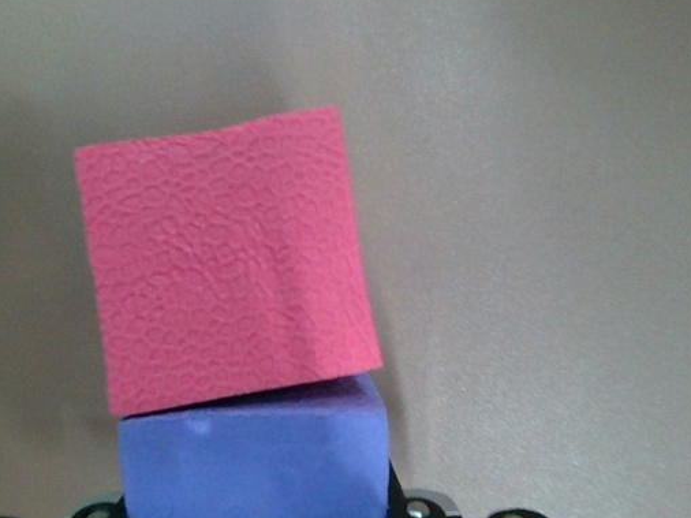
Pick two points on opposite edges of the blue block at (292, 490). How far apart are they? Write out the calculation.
True size ≈ 5.1 cm
Edges: (127, 508), (386, 481)
Size in pixels = √((386 − 127)² + (508 − 481)²) = 260 px
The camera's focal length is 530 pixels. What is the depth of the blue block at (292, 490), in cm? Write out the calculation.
Depth = focal length × true size / size in pixels = 530 × 5.1 / 260 = 10.4 cm
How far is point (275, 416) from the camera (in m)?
0.103
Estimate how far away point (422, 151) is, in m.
0.172
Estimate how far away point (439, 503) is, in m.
0.117
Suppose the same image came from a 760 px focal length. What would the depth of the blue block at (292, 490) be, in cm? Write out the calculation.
Depth = focal length × true size / size in pixels = 760 × 5.1 / 260 = 14.9 cm
